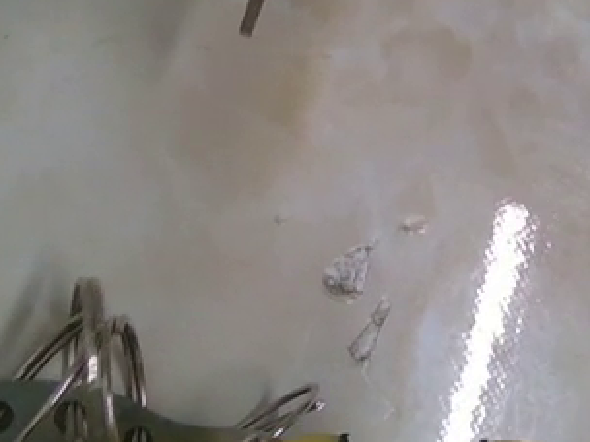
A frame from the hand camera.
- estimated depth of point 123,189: 12.1 cm.
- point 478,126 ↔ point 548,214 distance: 2.1 cm.
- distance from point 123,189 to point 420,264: 4.9 cm.
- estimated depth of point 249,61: 13.0 cm.
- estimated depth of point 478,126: 13.6 cm.
